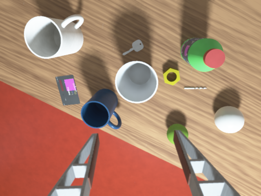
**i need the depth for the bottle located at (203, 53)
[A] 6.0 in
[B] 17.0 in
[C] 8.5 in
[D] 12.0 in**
D

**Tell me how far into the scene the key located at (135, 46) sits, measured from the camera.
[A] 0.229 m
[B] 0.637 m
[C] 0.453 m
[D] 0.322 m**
C

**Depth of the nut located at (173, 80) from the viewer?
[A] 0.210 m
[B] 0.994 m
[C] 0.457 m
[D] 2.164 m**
C

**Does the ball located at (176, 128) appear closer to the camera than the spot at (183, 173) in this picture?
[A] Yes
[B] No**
A

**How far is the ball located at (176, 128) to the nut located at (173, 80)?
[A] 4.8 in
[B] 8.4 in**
A

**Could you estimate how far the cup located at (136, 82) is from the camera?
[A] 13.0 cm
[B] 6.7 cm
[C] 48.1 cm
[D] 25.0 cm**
C

